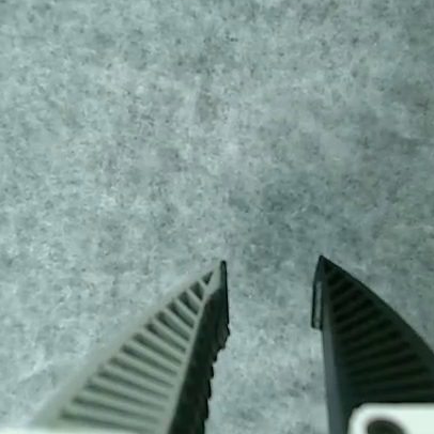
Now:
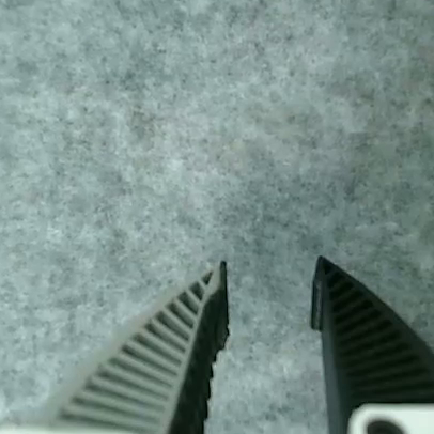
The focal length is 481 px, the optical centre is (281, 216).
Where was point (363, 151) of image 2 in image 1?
[411, 156]
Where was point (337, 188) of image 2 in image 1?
[381, 188]
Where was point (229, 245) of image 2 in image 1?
[273, 230]
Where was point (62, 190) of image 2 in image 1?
[121, 161]
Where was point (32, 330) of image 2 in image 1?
[77, 291]
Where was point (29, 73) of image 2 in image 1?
[105, 45]
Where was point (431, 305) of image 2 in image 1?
out of view
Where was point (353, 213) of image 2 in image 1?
[393, 213]
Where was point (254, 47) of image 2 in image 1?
[321, 46]
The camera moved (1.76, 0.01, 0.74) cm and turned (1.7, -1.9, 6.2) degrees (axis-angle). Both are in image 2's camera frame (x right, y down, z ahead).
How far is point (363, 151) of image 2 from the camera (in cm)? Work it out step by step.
In image 1: (411, 156)
Lens distortion: small
Corrected for the turn = (411, 156) rotated by (-1.7, 1.9, -6.2) degrees = (421, 155)
Disparity in x = 421 − 363 = 58 px
Pixels from centre = 421 − 281 = 140 px
Depth = (focal length × move right − pixels from centre × move ahead) ÷ disparity = (481 × 1.76 − 140 × 0.74) ÷ 58 = (846.56 − 103.6) ÷ 58 = 742.96 ÷ 58 = 12.8 cm
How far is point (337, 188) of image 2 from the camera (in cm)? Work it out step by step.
In image 1: (381, 188)
Lens distortion: small
Corrected for the turn = (381, 188) rotated by (-1.7, 1.9, -6.2) degrees = (395, 191)
Disparity in x = 395 − 337 = 58 px
Pixels from centre = 395 − 281 = 114 px
Depth = (focal length × move right − pixels from centre × move ahead) ÷ disparity = (481 × 1.76 − 114 × 0.74) ÷ 58 = (846.56 − 84.36) ÷ 58 = 762.2 ÷ 58 = 13.1 cm
